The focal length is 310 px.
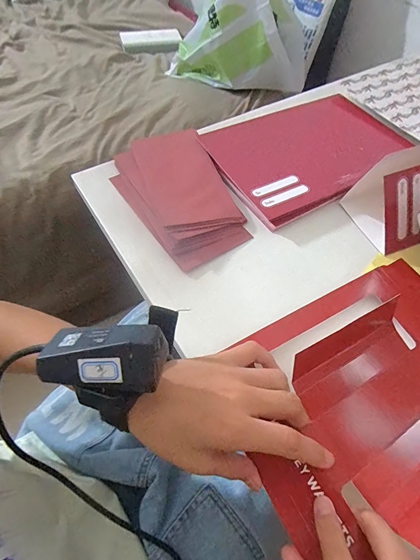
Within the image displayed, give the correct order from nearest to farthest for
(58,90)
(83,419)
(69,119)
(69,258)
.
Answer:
1. (83,419)
2. (69,258)
3. (69,119)
4. (58,90)

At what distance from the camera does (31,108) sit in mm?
699

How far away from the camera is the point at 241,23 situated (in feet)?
2.086

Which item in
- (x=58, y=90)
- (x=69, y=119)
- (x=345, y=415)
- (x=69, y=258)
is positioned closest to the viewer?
(x=345, y=415)

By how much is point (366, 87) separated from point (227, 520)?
24.14 inches

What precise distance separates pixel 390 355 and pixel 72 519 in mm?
326

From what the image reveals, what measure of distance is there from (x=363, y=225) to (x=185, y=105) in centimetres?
51.3

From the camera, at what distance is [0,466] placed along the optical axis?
24.8cm

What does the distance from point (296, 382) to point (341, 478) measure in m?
0.065

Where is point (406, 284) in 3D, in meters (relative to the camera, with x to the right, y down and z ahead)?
(0.199, 0.005, 0.315)

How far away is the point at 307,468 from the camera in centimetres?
21.1

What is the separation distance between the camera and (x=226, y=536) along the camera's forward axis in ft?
1.009

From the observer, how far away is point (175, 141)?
42.3 centimetres

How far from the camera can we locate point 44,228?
58.6cm

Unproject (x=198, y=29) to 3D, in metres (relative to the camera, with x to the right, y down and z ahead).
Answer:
(-0.026, -0.556, 0.690)

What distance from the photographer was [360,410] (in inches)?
9.24

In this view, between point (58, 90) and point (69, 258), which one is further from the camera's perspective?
point (58, 90)

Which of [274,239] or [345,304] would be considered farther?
[274,239]

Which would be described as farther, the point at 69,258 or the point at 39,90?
the point at 39,90

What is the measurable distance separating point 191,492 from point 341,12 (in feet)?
3.128

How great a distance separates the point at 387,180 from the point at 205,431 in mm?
293

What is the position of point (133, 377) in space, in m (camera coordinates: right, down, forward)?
(-0.041, 0.053, 0.168)

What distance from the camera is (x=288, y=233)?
356mm
